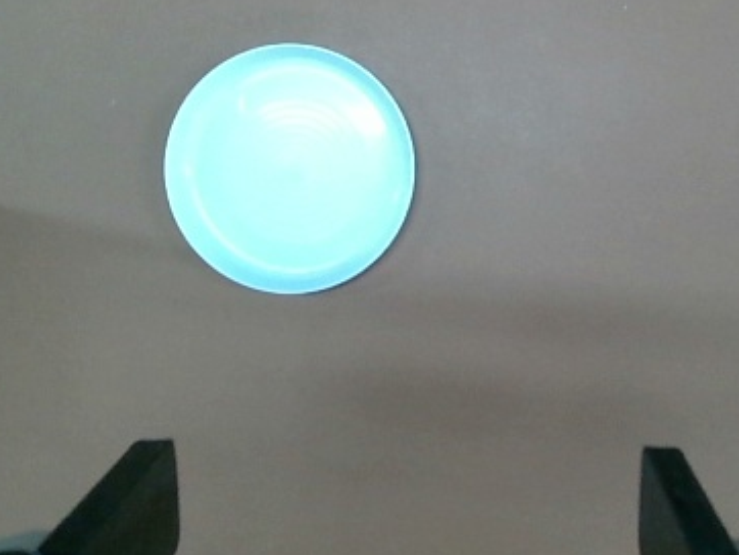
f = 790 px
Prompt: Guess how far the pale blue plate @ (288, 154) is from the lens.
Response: Around 23.6 in.

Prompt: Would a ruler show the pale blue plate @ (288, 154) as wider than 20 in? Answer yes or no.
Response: No.

